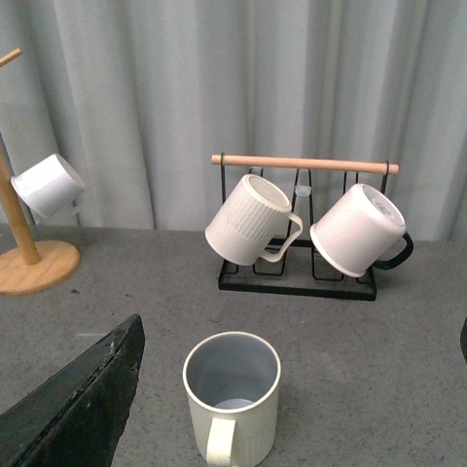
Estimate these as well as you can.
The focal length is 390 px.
(1) How far in front of the tool tip does the cup at pixel (231, 372) sit along the approach axis, ignoring sideways offset? In centimetres, please.
Solution: 18.7
(2) Find the left/right offset of the cup at pixel (231, 372) relative to the tips of the gripper. In centimetres, please. Positive means left.
Solution: 4.0
(3) Gripper-frame vertical error to the cup at pixel (231, 372)? In centimetres, please. Positive means up.
Solution: -23.5
